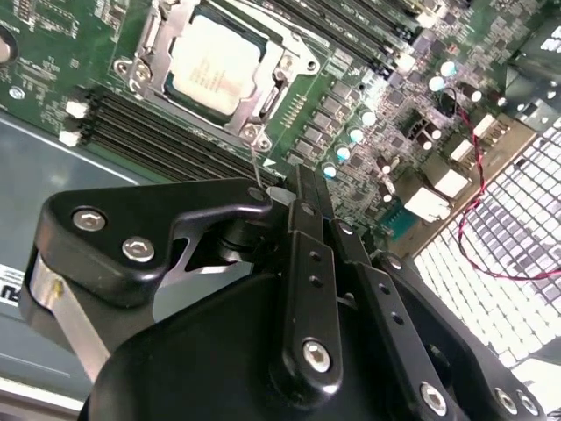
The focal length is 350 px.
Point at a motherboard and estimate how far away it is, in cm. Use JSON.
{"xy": [349, 89], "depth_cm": 19.8}
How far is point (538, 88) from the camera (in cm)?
18.2
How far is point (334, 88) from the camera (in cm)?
19.8
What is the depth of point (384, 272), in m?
0.101
